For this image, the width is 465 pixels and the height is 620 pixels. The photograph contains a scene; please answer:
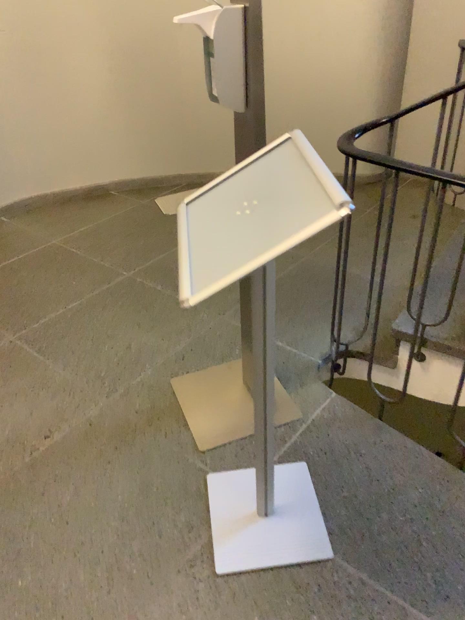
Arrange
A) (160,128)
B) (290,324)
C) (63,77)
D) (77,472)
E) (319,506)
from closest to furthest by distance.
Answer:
(319,506) < (77,472) < (290,324) < (63,77) < (160,128)

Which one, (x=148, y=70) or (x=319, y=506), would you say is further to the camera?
(x=148, y=70)

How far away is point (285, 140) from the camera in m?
1.11

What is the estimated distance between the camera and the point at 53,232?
10.6 feet

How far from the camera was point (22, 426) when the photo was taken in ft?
6.19

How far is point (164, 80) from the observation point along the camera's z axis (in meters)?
3.45

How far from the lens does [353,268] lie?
88.4 inches

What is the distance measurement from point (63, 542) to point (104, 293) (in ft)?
4.46

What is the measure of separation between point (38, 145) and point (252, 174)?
2.80 m

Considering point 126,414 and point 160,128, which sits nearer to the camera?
point 126,414

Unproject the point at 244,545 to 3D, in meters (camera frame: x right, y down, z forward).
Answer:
(0.04, 0.68, 1.46)

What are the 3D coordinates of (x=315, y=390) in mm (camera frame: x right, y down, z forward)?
(319, 331, 1965)

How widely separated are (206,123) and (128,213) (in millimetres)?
865

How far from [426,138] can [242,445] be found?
84.9 inches

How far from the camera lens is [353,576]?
138cm

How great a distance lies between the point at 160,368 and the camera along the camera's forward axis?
2.12m

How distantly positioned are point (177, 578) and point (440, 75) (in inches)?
128

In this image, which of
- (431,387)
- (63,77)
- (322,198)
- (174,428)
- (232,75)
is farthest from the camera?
(63,77)

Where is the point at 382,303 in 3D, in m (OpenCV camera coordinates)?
(0.57, 0.00, 1.95)

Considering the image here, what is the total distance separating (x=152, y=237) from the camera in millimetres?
3125

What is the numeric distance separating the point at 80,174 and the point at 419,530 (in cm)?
314

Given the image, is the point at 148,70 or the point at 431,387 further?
the point at 148,70

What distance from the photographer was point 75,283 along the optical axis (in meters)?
2.72
